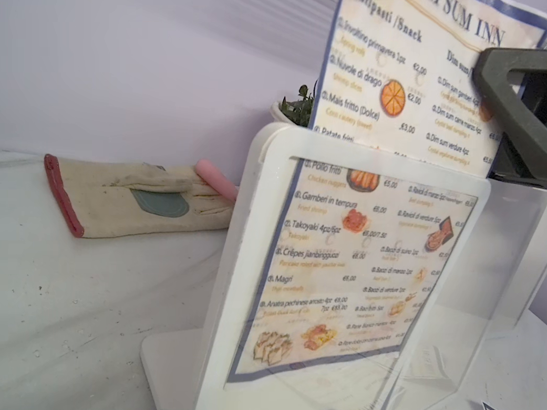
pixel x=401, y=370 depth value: 10.1 in
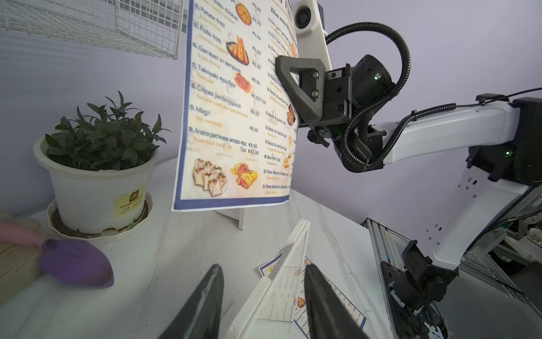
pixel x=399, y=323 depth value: 16.2 in
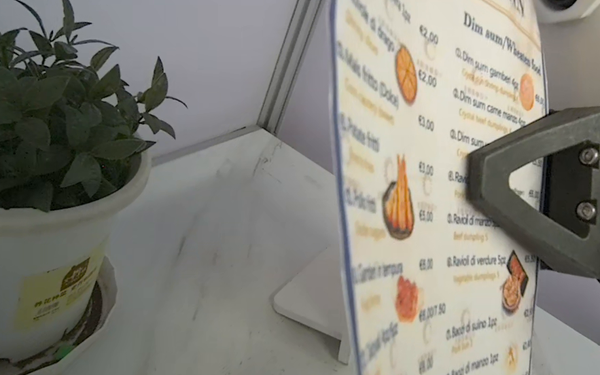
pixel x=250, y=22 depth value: 27.6 in
